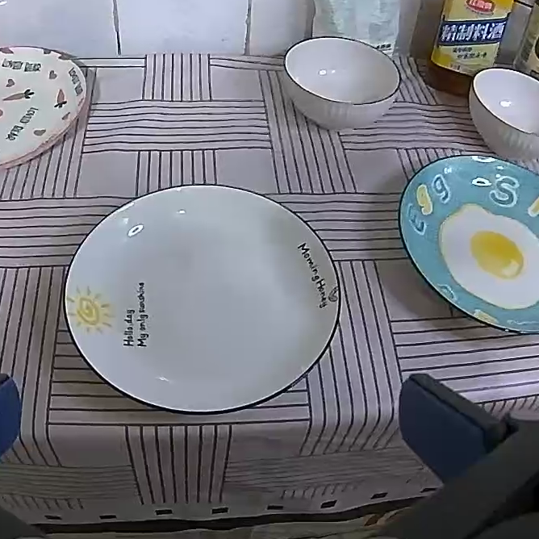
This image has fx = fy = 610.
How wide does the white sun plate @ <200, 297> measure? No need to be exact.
around 21cm
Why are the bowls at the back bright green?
They're white, not green.
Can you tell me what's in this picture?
Decorated plates and white bowls sit on a table with a striped, woven-pattern cloth, with a bottle near the tiled wall behind and dark gripper fingers at the edges.
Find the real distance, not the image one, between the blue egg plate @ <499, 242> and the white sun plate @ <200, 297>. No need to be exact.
around 28cm
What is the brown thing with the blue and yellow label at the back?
It's a bottle of cooking wine, going by its Chinese label.
